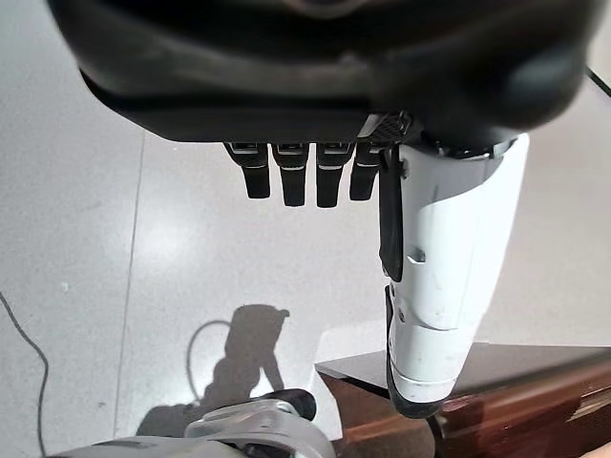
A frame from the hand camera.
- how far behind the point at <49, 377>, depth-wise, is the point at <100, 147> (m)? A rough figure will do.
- About 0.22 m further away.
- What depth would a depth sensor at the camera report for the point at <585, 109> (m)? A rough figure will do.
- That's 1.08 m.
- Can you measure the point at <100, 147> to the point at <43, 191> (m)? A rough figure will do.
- Straight line: 0.14 m.
